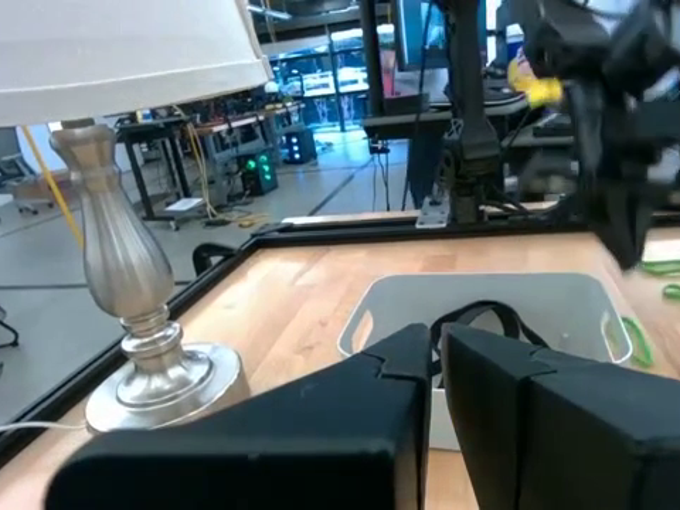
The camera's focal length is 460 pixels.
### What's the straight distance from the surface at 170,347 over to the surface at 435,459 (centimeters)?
Approx. 23.0 centimeters.

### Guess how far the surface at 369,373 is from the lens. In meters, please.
Approx. 0.067 meters.

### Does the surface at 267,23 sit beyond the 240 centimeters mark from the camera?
Yes.

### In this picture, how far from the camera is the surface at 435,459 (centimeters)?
Approx. 31.6 centimeters.

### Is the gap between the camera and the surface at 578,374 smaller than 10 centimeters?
Yes.

